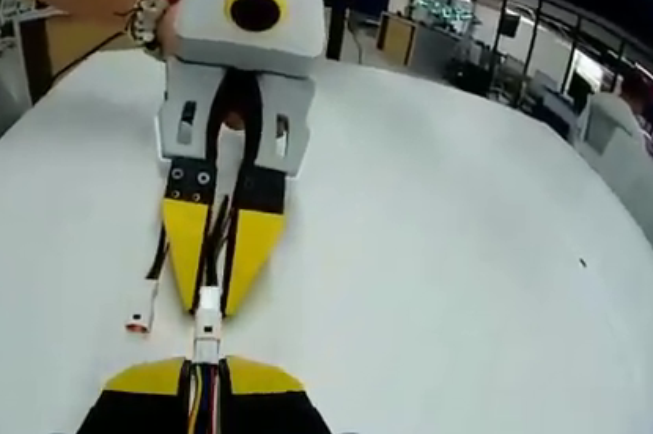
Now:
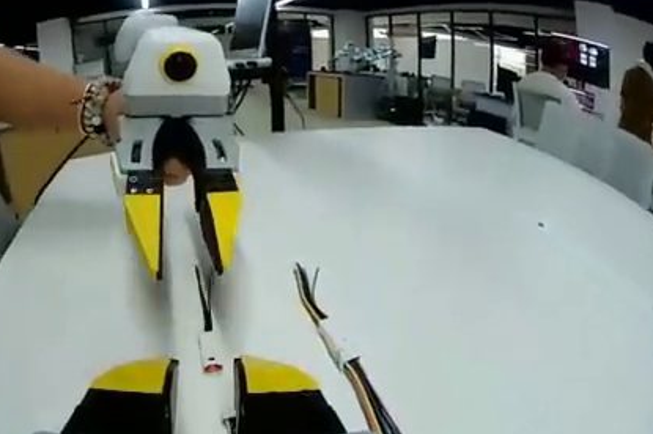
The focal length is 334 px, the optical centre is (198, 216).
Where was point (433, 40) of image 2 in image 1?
[516, 19]
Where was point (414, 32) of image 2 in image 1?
[499, 6]
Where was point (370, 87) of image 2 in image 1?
[442, 45]
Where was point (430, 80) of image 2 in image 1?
[504, 58]
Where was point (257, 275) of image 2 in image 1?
hidden
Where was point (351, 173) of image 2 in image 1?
[395, 123]
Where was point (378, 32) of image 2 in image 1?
out of view
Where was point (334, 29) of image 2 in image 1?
out of view
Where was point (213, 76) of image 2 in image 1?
moved
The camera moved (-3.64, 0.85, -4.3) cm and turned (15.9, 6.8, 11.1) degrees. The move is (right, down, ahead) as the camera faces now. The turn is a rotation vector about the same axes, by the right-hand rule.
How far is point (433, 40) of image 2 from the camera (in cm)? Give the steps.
Match in image 1: (516, 19)
Lens distortion: too large to triangulate
Depth ≈ 333.5 cm
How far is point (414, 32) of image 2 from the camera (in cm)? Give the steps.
Match in image 1: (499, 6)
Lens distortion: too large to triangulate
Depth ≈ 456.9 cm
